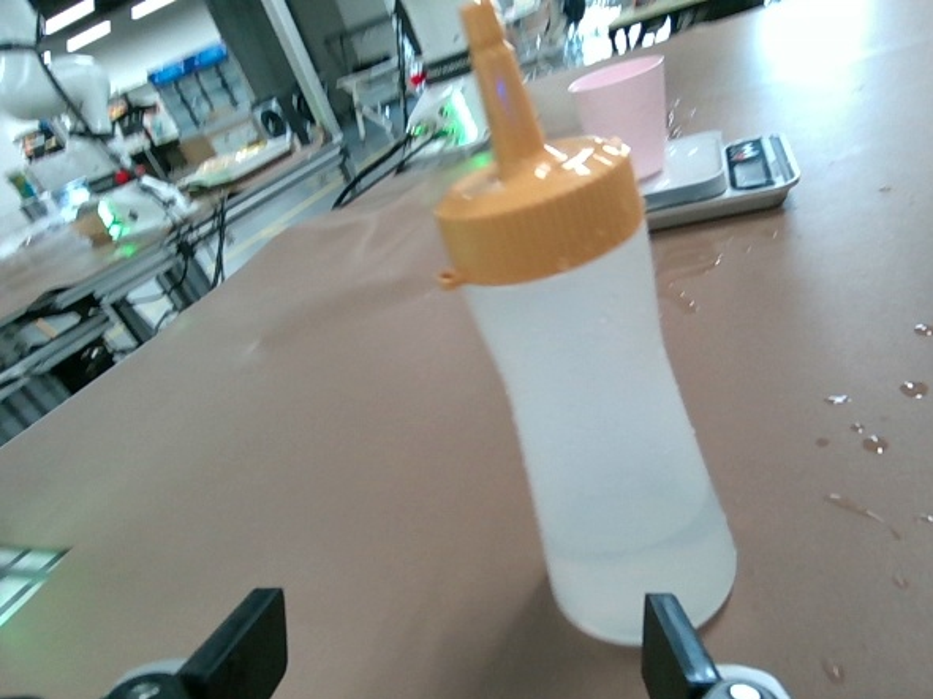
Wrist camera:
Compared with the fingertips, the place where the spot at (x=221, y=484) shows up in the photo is higher.
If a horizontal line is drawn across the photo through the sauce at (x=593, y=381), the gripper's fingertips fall below it.
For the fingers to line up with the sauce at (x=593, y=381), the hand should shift 0.033 m to the right.
